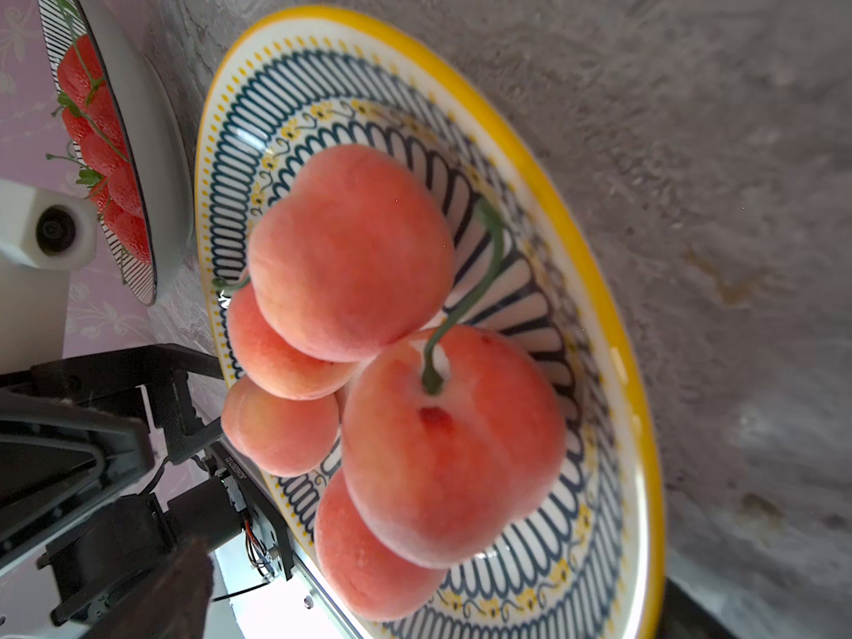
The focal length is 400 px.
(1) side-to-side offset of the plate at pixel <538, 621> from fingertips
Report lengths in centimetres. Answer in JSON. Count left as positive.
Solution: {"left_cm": -3.4}
